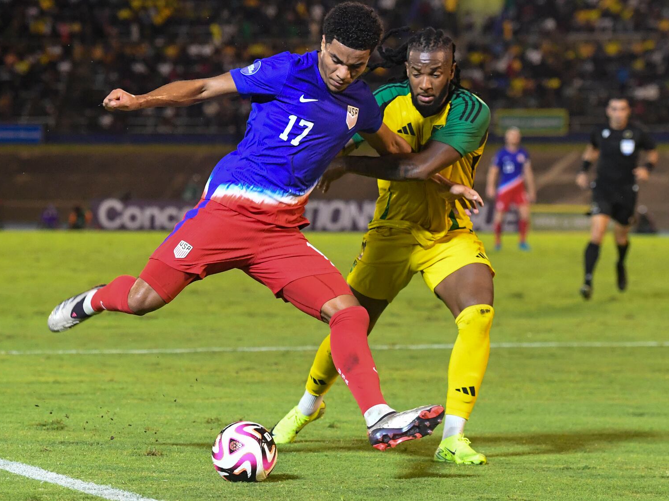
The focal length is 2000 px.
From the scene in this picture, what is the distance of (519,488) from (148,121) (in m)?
57.1

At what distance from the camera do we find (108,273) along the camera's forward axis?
3126 cm

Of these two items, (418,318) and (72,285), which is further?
(72,285)

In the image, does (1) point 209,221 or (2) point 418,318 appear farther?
(2) point 418,318

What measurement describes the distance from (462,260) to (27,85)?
5700cm

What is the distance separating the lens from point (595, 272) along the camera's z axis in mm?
34764

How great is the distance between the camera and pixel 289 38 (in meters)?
66.8

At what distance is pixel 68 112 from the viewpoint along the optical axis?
65.0 metres

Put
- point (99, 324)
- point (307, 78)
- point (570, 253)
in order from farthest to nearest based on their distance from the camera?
point (570, 253) > point (99, 324) > point (307, 78)

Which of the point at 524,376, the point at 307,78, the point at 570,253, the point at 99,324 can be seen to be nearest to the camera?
the point at 307,78

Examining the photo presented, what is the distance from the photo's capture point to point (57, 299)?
2600 cm

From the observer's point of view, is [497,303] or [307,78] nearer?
[307,78]

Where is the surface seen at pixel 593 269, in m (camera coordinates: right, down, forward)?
(3.37, 0.24, 26.13)

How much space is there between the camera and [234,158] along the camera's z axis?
32.4 feet

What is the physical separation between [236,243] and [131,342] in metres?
10.2

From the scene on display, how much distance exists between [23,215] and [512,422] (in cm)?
5437

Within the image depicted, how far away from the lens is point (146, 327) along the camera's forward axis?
21.8 meters

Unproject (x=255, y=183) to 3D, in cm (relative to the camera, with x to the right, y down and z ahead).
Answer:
(-38, -32, 963)

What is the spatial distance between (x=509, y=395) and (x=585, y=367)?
2.85 m

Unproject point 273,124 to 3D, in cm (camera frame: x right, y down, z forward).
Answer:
(-29, -60, 959)

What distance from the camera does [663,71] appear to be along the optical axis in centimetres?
6433

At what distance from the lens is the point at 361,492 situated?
8609 mm

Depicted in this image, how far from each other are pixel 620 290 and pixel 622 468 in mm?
19329
